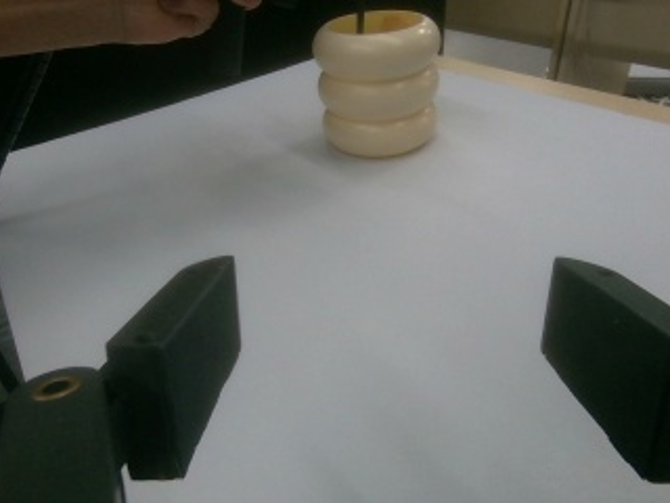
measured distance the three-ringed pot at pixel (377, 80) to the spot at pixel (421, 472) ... 0.27 m
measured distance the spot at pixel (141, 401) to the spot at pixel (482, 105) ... 0.46 m
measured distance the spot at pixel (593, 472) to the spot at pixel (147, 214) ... 0.33 m
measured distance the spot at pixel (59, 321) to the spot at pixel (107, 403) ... 0.25 m
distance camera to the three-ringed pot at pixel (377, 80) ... 0.35 m
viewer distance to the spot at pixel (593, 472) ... 0.18 m
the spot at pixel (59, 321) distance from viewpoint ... 0.28 m
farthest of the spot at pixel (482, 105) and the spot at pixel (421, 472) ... the spot at pixel (482, 105)
